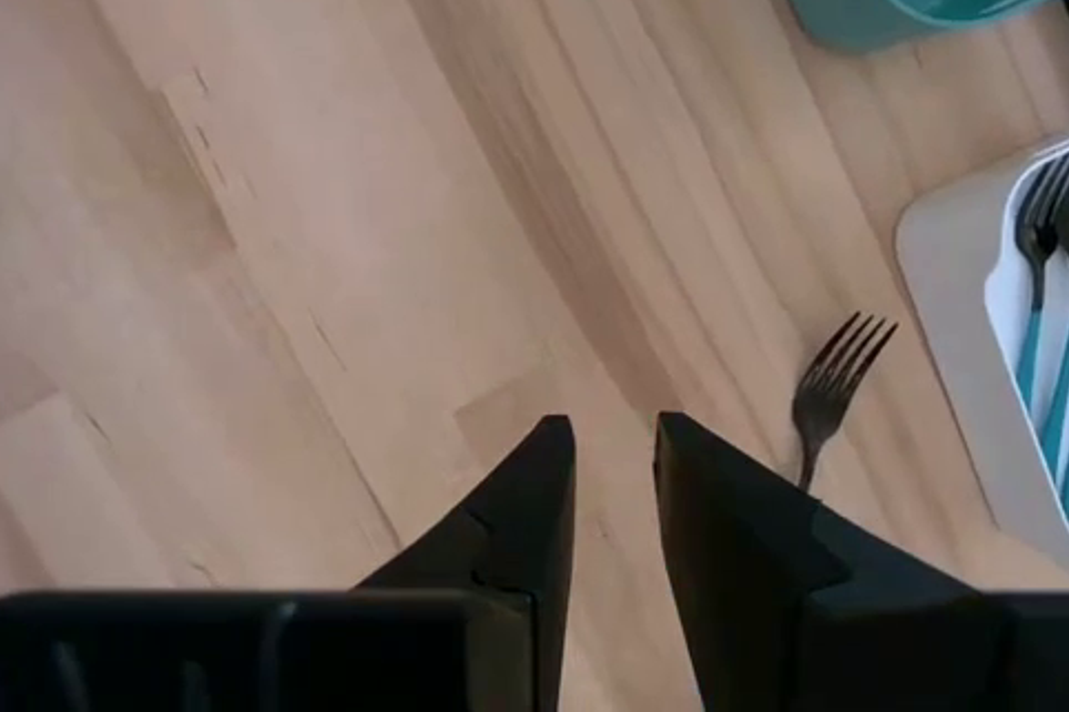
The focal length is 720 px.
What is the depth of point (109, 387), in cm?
29.8
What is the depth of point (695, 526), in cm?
8.8
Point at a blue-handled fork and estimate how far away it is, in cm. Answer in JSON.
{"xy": [835, 375], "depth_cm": 33.2}
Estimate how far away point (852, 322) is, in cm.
33.3
